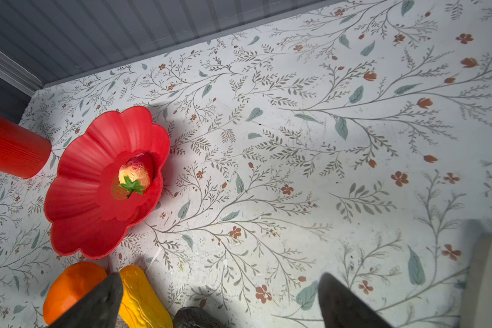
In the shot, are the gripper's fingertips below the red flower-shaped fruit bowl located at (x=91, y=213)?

Yes.

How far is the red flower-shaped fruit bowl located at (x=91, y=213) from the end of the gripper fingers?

359 mm.

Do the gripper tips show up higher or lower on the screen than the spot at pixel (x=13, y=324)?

Higher.

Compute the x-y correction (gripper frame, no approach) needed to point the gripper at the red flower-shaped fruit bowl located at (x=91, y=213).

235 mm to the left, 141 mm down.

